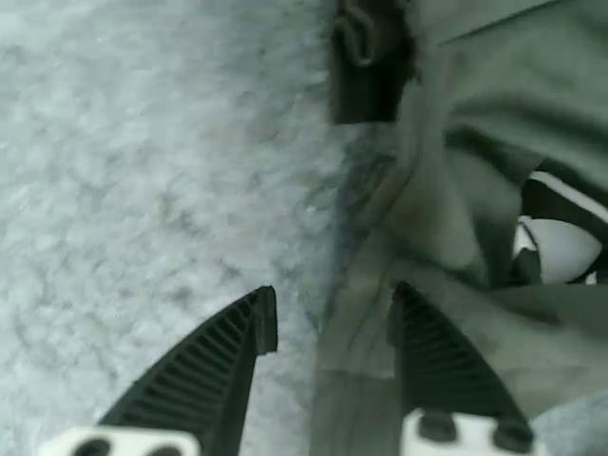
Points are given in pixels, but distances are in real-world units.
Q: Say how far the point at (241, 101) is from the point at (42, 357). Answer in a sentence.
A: I'd say 15.0 centimetres.
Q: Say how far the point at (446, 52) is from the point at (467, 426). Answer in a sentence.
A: I'd say 10.6 centimetres.
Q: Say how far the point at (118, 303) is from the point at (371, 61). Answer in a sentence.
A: I'd say 14.2 centimetres.
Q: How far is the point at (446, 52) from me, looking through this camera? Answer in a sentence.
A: The depth is 13.2 centimetres.
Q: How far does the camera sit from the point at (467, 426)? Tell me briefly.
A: Somewhere near 7.7 centimetres.
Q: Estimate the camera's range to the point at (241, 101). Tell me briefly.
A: Around 15.4 centimetres.
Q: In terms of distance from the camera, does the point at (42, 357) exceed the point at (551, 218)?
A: yes
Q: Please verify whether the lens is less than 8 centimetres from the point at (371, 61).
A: no
